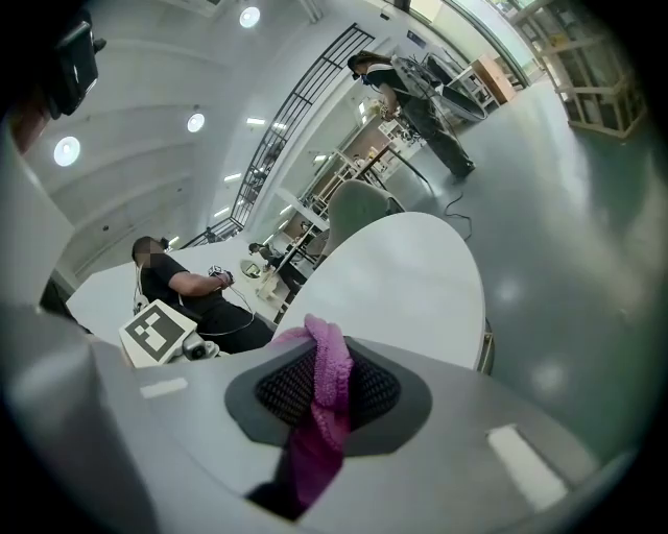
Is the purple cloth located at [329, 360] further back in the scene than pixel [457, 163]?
no
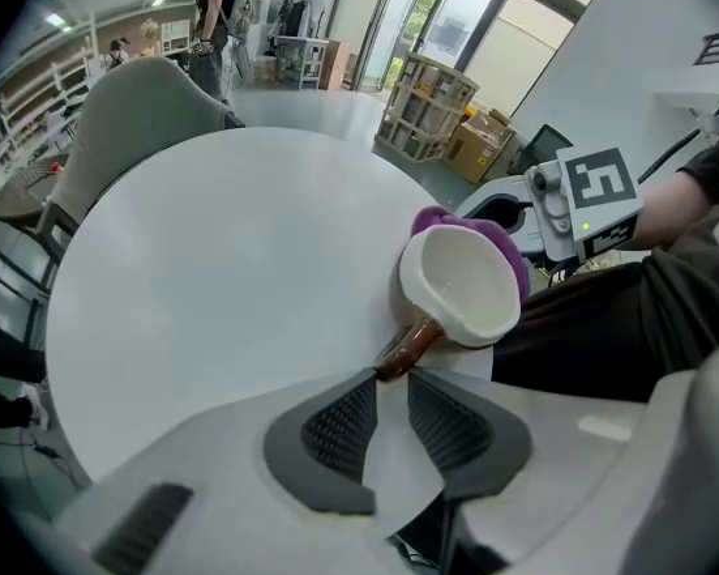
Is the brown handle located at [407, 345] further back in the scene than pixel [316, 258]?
no
